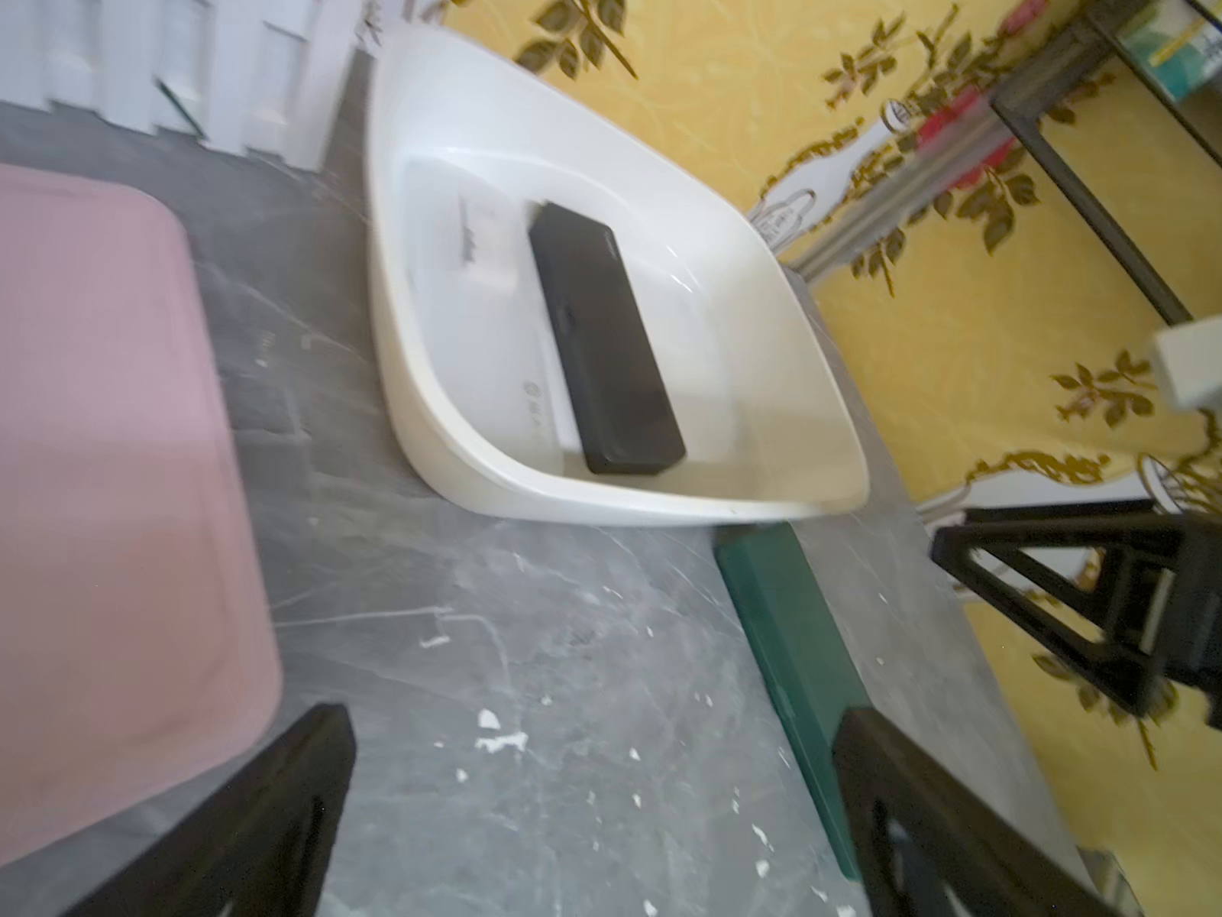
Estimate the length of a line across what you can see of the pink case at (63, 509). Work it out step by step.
Actual size ~ 19.9 cm
Edges: (63, 176), (63, 835)
Apparent size = 835 - 176 = 659 px
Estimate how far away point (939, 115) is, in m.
0.623
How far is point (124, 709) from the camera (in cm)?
13.8
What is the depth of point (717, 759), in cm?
28.8
